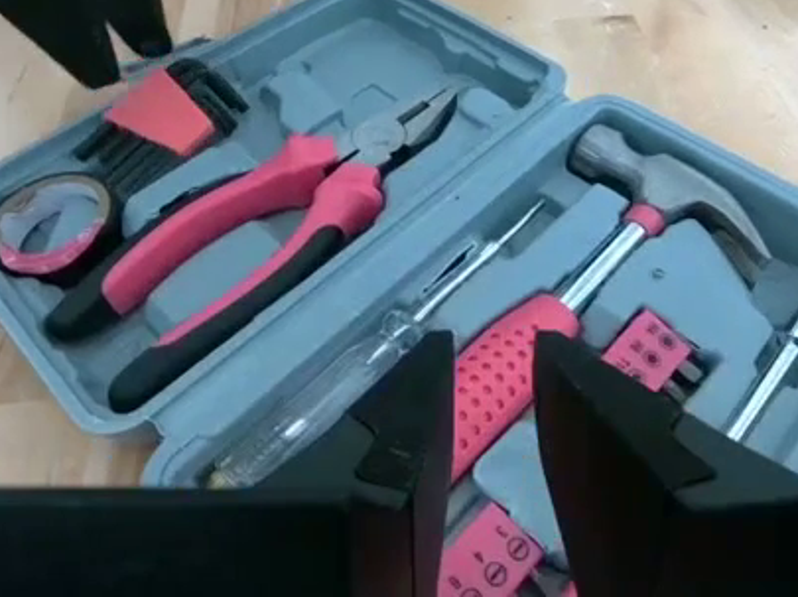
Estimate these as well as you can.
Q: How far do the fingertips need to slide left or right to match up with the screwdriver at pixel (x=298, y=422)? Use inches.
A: 1.8 in left
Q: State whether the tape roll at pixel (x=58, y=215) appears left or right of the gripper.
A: Left
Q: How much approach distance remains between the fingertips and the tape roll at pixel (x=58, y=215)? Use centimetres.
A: Roughly 11.1 cm
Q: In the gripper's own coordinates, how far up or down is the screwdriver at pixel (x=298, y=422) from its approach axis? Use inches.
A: 1.8 in down
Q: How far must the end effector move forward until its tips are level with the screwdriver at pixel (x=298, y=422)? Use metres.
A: Roughly 0.043 m
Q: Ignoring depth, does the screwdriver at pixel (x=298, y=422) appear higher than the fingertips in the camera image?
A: No
